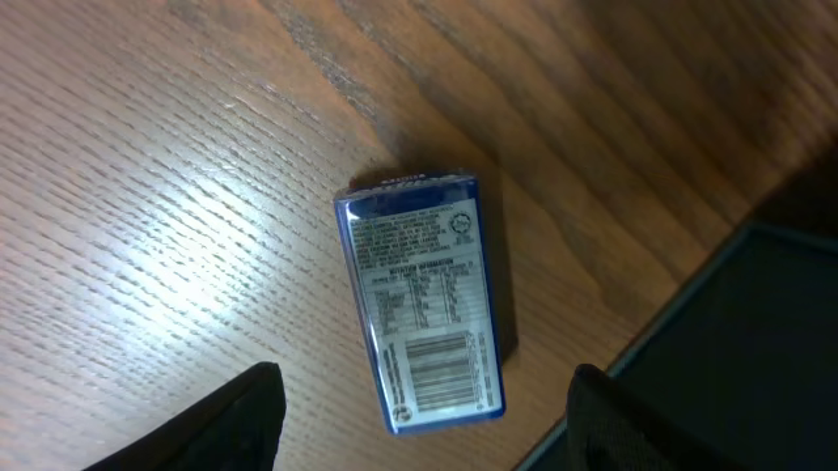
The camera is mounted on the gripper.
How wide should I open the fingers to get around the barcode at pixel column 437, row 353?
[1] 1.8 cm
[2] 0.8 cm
[1] 1.8 cm
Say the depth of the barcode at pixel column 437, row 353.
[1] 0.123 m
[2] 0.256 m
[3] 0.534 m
[1] 0.123 m
